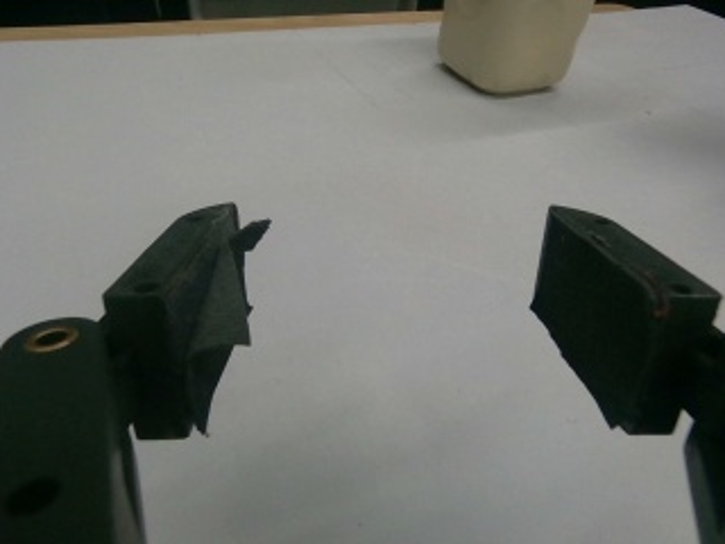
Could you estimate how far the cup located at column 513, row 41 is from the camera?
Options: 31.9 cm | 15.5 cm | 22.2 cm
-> 31.9 cm
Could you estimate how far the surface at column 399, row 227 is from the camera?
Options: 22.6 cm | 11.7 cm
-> 22.6 cm
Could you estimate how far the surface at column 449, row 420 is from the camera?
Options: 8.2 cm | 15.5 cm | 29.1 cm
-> 15.5 cm
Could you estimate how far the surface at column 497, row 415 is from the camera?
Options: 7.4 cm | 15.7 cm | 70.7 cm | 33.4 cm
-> 15.7 cm
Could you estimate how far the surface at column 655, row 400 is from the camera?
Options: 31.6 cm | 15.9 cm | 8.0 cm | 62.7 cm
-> 8.0 cm
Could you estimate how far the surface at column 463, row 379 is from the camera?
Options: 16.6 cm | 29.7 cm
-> 16.6 cm
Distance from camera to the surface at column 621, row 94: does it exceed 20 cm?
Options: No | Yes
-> Yes
